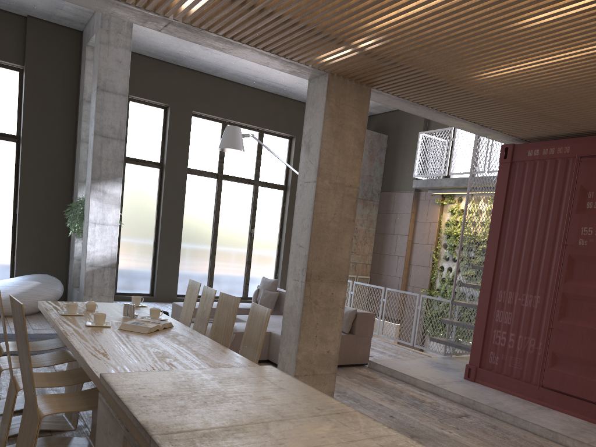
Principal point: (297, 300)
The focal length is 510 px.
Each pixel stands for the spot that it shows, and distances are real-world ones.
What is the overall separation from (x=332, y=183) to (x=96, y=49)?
588 cm

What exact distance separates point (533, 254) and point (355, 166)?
2.65 meters

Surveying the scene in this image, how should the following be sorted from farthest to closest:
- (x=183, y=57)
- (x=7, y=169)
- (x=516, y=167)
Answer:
(x=183, y=57)
(x=7, y=169)
(x=516, y=167)

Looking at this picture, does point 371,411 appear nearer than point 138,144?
Yes

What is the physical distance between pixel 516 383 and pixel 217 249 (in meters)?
7.88

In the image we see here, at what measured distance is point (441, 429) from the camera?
16.7ft

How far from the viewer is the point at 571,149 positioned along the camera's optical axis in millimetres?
5782

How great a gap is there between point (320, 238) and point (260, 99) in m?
8.28

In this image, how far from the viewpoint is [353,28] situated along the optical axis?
3701 mm

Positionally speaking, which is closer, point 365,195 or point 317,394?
point 317,394

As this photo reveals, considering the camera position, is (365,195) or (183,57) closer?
(183,57)

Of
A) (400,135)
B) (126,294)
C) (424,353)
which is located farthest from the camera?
(400,135)

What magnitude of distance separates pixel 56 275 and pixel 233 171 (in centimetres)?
465

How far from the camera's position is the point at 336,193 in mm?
4964

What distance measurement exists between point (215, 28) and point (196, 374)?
2.79 m

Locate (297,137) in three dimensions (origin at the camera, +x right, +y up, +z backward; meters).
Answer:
(-0.01, 4.07, -12.73)

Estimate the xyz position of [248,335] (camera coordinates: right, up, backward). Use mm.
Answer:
(-380, -268, -3894)

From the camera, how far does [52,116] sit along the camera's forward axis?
9480 millimetres

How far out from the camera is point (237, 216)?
12403mm

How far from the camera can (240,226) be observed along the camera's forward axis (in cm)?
1248

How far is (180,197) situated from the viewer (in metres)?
11.4

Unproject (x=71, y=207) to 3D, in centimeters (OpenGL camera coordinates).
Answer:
(-402, 165, -906)

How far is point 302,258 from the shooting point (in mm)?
4979
